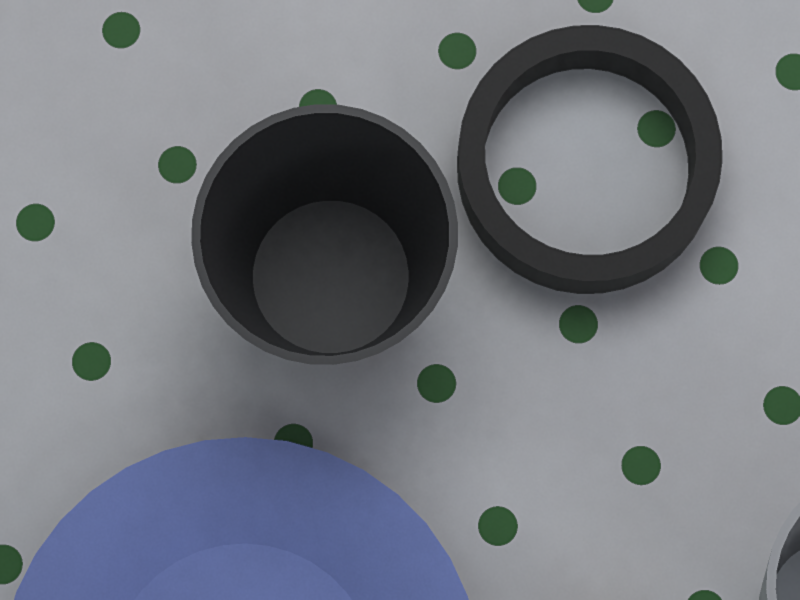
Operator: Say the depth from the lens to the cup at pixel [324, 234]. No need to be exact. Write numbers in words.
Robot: eight hundred ninety-four millimetres
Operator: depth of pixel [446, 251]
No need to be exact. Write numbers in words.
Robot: eight hundred twenty-one millimetres
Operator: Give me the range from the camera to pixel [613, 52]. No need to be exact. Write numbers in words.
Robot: eight hundred eighty-six millimetres
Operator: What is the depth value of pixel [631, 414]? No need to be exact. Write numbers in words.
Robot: eight hundred eighty-five millimetres
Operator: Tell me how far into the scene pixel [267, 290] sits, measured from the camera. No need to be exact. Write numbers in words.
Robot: eight hundred ninety millimetres
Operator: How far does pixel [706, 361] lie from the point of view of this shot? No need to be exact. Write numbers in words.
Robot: eight hundred eighty-nine millimetres
